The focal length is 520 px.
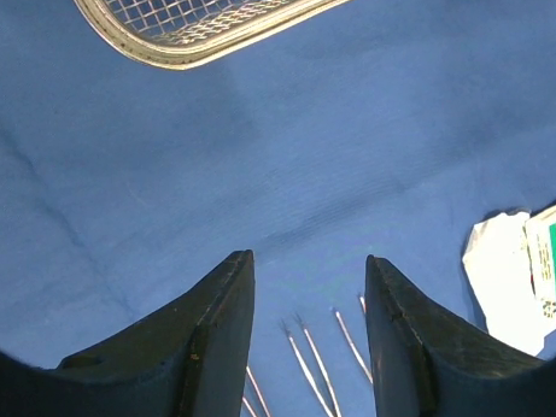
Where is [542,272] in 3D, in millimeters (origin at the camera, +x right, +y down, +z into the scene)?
(168, 41, 319)

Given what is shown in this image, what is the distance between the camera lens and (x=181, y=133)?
0.744 ft

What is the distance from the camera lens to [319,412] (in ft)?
0.978

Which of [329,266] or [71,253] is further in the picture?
[329,266]

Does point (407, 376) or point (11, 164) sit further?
point (11, 164)

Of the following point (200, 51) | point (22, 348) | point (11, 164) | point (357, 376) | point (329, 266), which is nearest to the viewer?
point (200, 51)

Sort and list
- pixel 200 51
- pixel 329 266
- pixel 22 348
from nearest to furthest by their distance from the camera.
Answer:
pixel 200 51
pixel 22 348
pixel 329 266

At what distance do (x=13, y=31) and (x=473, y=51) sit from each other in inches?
8.16

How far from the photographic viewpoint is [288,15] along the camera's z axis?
159 mm

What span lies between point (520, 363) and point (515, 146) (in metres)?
0.246

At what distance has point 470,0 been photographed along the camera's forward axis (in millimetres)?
250

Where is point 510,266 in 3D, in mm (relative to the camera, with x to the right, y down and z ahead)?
(141, 35, 305)

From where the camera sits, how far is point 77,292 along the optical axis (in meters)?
0.234

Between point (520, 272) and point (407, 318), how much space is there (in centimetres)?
25.0

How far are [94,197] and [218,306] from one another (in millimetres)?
140

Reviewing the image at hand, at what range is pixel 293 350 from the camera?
0.280 metres

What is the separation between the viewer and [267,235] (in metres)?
0.254

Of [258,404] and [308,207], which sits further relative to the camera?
[258,404]

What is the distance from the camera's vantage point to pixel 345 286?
278mm

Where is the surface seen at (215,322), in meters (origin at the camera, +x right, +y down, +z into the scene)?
(-0.011, 0.020, 0.094)

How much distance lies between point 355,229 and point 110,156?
12.4 centimetres

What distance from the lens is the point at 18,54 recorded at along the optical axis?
199 mm
